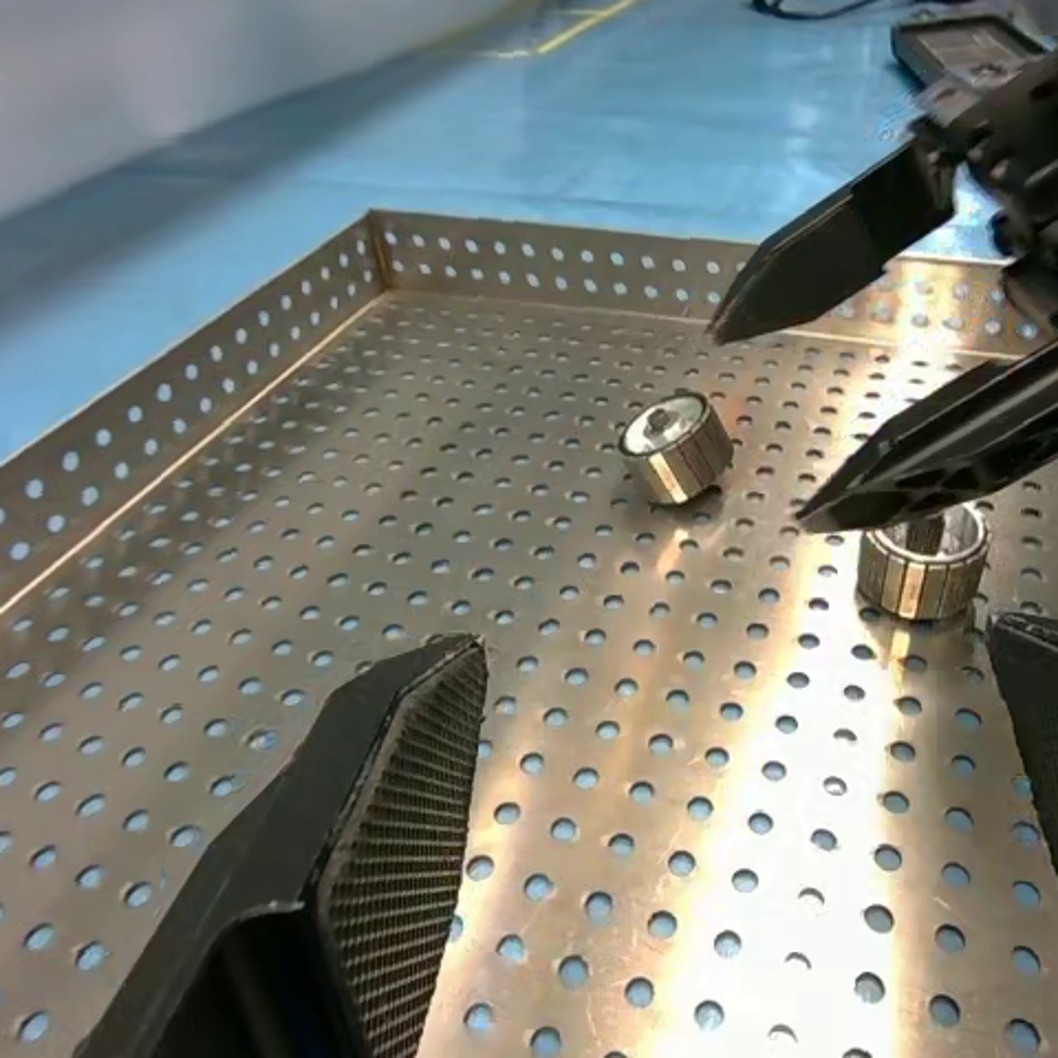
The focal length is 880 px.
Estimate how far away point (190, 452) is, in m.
0.328
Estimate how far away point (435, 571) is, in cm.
27.3
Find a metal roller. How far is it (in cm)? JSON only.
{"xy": [677, 446], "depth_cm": 27.7}
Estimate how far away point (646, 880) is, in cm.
19.4
